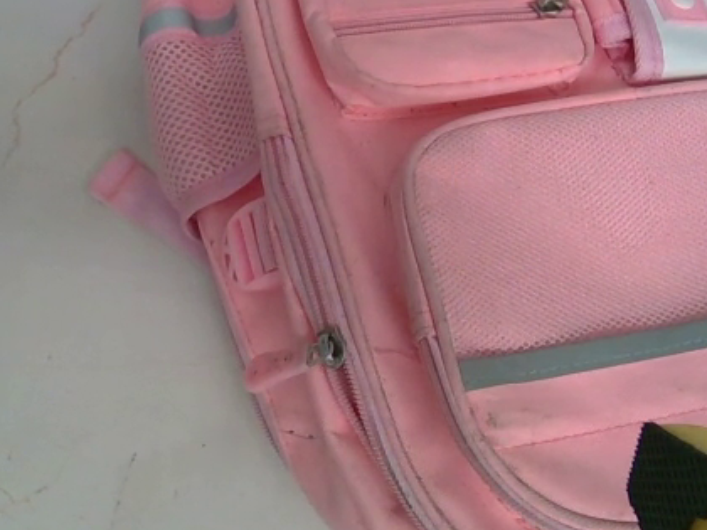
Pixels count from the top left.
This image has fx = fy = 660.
**Question:** How much distance separates the camera from the point at column 409, row 296?
a) 0.335 meters
b) 0.133 meters
c) 0.211 meters
d) 0.084 meters
**Answer:** c) 0.211 meters

**Question:** How far are the point at column 162, row 175 and the point at column 689, row 44 from each other?
a) 0.219 meters
b) 0.126 meters
**Answer:** a) 0.219 meters

**Question:** Give me the direct distance from the point at column 384, row 19 to the point at column 672, row 382.
a) 0.107 meters
b) 0.160 meters
c) 0.072 meters
**Answer:** b) 0.160 meters

